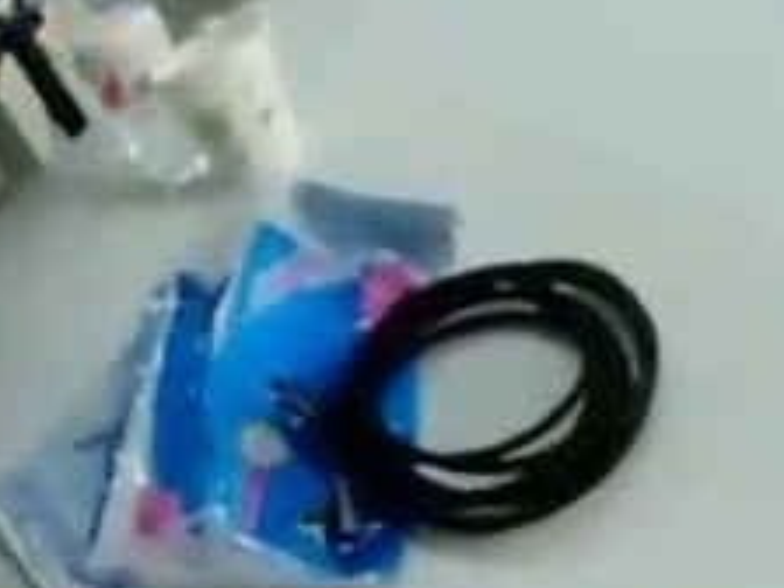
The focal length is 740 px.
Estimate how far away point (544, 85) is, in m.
0.387
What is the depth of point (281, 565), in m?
0.197
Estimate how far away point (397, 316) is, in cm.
26.1
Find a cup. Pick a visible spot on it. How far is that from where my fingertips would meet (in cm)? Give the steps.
Where the fingertips would meet: pixel (391, 582), depth ≈ 12.8 cm
Cup: pixel (222, 82), depth ≈ 38.5 cm
Forward = object depth - fingertip depth = 38.5 - 12.8 = 25.7 cm
Right of the fingertips ≈ -6.9 cm
Down from the fingertips ≈ -16.1 cm
Distance = √(forward² + right² + down²) = √(25.7² + (-6.9)² + (-16.1)²) = 31.1 cm
